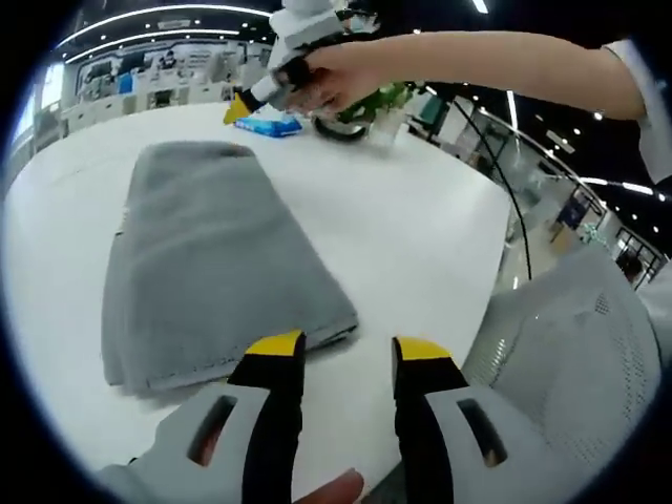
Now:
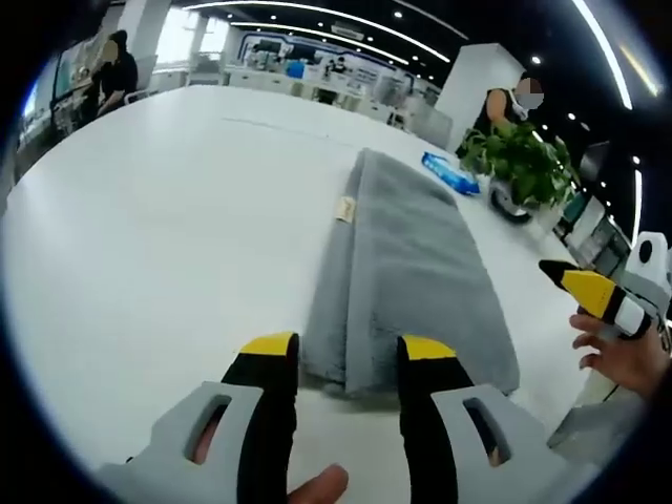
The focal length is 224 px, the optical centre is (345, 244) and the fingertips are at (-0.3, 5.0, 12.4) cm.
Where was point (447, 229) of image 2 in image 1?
[236, 183]
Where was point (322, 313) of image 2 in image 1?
[110, 327]
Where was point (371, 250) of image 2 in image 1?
[132, 250]
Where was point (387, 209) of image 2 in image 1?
[158, 200]
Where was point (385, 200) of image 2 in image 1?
[157, 192]
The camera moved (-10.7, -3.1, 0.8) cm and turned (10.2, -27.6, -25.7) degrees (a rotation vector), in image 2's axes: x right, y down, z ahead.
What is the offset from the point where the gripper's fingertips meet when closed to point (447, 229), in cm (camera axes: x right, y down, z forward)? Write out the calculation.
Same point in image 1: (236, 183)
Lens distortion: too large to triangulate
Depth by eye ~ 25.2 cm
Right of the camera ~ 12.5 cm
Down from the camera ~ -1.8 cm
From the fingertips = (right, down, depth) - fingertips = (12.5, -1.8, 25.2) - (-0.3, 5.0, 12.4) = (12.8, -6.8, 12.8) cm
If I closed now, would that point be between the fingertips? no
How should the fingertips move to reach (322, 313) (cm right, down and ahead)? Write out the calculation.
Same point in image 1: (110, 327)
Lens distortion: too large to triangulate
Depth by eye ~ 13.1 cm
Right of the camera ~ -1.4 cm
Down from the camera ~ 4.2 cm
From the fingertips = (right, down, depth) - fingertips = (-1.4, 4.2, 13.1) - (-0.3, 5.0, 12.4) = (-1.1, -0.8, 0.7) cm
If I closed now, would that point be between the fingertips? maybe
